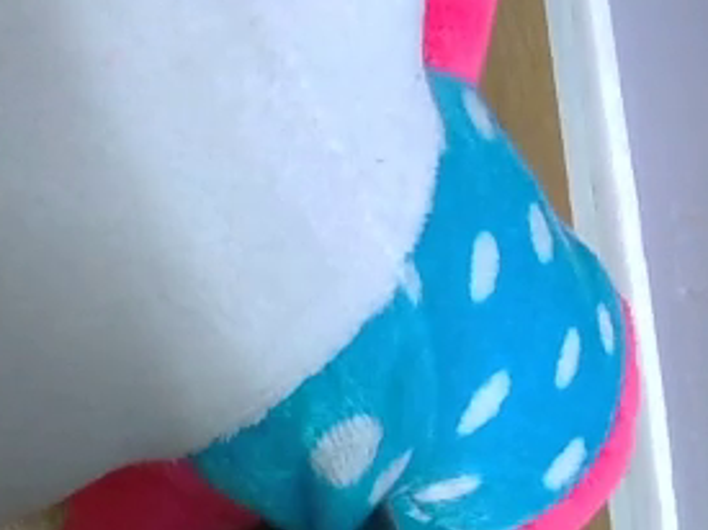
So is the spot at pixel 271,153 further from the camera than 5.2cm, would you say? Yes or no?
yes
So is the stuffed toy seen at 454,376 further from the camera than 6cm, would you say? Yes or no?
yes
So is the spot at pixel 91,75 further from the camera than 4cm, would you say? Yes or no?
yes
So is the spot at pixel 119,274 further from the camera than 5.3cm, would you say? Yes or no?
yes
